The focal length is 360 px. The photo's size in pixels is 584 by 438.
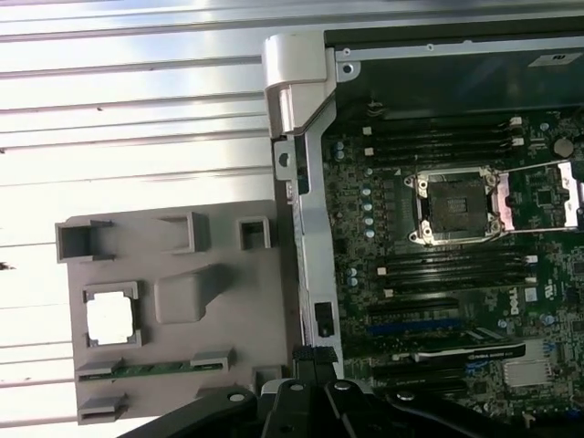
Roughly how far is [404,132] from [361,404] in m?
0.312

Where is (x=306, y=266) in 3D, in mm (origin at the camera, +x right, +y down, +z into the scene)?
(8, 25, 206)

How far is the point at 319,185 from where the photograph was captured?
223mm

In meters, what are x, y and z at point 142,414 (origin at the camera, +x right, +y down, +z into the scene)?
(-0.150, 0.193, 0.360)

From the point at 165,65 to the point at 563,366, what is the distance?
1.683 feet

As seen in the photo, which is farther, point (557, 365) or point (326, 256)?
point (557, 365)

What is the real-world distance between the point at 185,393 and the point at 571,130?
0.478 m

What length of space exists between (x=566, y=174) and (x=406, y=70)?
0.619 feet

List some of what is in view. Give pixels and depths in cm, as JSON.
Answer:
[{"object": "cpu", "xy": [109, 318], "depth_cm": 34.6}, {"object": "socket", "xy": [454, 209], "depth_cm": 36.0}]

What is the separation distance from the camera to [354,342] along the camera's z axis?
329mm

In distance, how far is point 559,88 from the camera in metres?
0.311

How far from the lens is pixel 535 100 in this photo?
13.50 inches

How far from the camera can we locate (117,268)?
36.3cm

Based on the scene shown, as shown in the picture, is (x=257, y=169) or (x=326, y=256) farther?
(x=257, y=169)

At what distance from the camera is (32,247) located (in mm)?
369

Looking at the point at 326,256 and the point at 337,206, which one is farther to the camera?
the point at 337,206

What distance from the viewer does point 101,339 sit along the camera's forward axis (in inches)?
13.67

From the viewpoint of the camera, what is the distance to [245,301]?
0.365 m
